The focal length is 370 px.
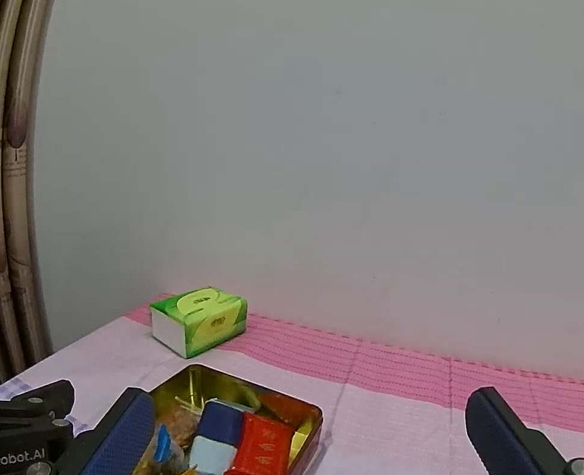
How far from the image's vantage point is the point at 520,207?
0.499 m

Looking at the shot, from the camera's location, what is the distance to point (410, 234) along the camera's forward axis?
0.569m

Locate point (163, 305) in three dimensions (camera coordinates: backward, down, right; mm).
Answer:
(-546, 102, -201)

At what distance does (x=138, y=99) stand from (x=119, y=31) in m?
0.201

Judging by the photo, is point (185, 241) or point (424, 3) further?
point (185, 241)

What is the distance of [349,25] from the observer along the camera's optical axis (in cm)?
53.8

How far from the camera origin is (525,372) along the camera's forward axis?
522 mm

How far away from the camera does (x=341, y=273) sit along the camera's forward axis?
62.0 centimetres

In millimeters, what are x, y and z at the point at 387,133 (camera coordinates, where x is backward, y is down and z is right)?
(-554, -165, 147)

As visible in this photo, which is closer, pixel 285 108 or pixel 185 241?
pixel 285 108

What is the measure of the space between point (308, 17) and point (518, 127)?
0.385m

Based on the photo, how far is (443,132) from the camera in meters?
0.523

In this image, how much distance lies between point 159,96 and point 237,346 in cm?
50.8

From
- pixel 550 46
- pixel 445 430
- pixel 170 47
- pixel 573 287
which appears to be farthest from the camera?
pixel 170 47

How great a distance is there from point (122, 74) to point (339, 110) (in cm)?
49.4

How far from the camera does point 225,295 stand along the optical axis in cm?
60.1

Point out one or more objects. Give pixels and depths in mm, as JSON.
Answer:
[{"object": "green tissue box", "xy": [200, 320], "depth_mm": 524}]

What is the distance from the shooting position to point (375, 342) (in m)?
0.615
